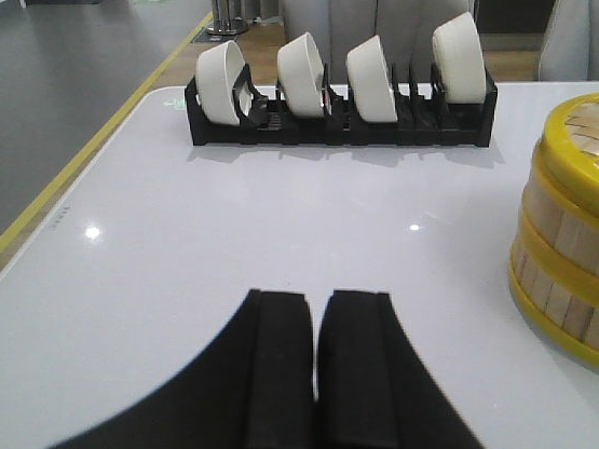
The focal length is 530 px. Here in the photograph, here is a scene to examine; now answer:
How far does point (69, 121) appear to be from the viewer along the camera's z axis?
2725mm

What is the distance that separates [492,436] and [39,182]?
2.242 m

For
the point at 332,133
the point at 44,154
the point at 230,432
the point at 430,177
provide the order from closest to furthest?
the point at 230,432 → the point at 430,177 → the point at 332,133 → the point at 44,154

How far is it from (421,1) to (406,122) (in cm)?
81.2

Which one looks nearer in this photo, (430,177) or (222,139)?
(430,177)

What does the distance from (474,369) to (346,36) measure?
1249 millimetres

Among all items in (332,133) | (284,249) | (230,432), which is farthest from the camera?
(332,133)

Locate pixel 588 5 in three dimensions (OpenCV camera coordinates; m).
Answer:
(0.528, -0.399, 0.947)

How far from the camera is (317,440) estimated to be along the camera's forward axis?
75 mm

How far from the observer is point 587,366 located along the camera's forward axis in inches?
15.78

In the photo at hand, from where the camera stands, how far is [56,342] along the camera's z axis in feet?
1.469

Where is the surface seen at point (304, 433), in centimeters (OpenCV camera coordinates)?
(0.1, 2.8, 7.2)

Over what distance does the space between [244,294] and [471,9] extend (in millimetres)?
1121

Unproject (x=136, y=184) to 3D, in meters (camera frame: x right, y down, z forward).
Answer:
(-0.198, -0.050, 0.653)

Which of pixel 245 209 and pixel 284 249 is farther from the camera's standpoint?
pixel 245 209

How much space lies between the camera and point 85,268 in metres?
0.526

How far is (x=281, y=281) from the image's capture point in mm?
498

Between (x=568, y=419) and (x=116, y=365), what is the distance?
0.335 metres

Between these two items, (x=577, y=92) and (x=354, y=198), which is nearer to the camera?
(x=354, y=198)

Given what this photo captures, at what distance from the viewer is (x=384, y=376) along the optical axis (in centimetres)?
8.5

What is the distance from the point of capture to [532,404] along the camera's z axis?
0.377 m

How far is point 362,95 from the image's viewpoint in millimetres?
673

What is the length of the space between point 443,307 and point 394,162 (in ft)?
0.853
